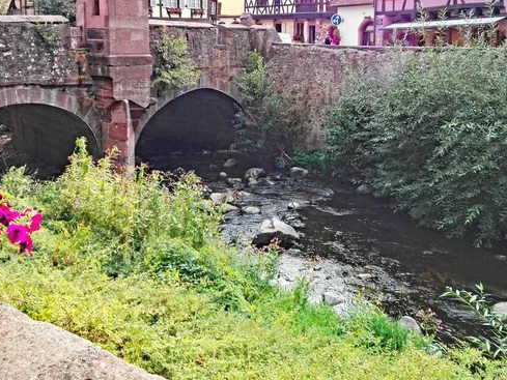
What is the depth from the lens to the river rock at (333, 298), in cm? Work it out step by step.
Edge pixels: (322, 299), (343, 299)
Actual size across the line of sight: about 30.4 cm
Size in the image = 343 - 322 = 21 px
Focal length: about 650 px
Distance from the camera = focal length * actual size / size in the image = 650 * 30.4 / 21 = 941.0 cm
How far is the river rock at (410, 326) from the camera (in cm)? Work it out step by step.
Edge pixels: (400, 318), (422, 333)
Actual size across the line of sight: about 35.8 cm
Size in the image = sqrt((422 - 400)^2 + (333 - 318)^2) = 27 px
Distance from the camera = focal length * actual size / size in the image = 650 * 35.8 / 27 = 861.9 cm
